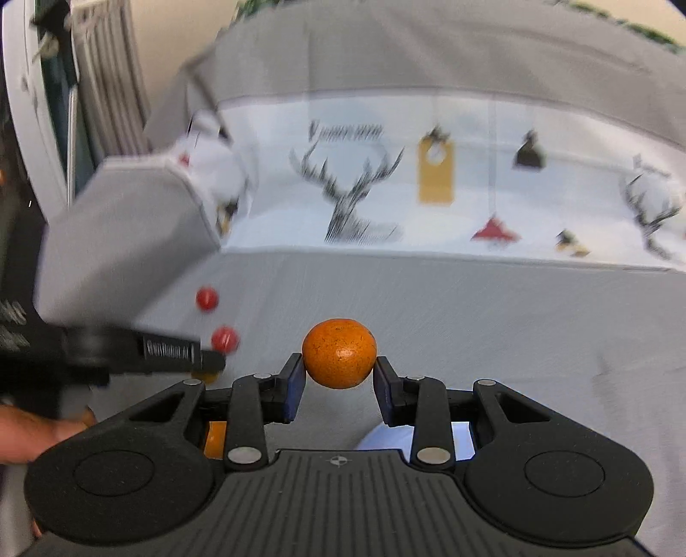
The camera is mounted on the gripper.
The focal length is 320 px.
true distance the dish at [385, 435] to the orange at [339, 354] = 15 centimeters
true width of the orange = 3 centimeters
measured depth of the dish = 24 centimeters
